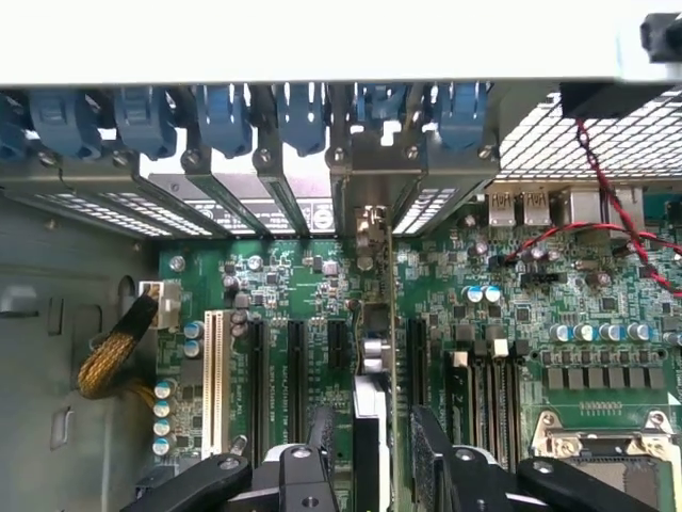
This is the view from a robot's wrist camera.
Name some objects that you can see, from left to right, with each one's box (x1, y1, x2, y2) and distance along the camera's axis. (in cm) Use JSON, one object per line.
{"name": "blue plastic clip", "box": [29, 89, 101, 160], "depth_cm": 10.3}
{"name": "blue plastic clip", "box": [114, 86, 177, 160], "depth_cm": 10.3}
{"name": "white power connector", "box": [139, 281, 181, 330], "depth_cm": 20.7}
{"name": "green computer motherboard", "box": [157, 221, 682, 511], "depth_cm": 21.9}
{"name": "blue plastic clip", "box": [195, 84, 253, 159], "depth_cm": 10.4}
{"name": "blue plastic clip", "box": [276, 83, 326, 157], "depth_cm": 10.2}
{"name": "blue plastic clip", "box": [356, 83, 407, 123], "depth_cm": 10.8}
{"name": "blue plastic clip", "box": [435, 82, 487, 151], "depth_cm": 10.2}

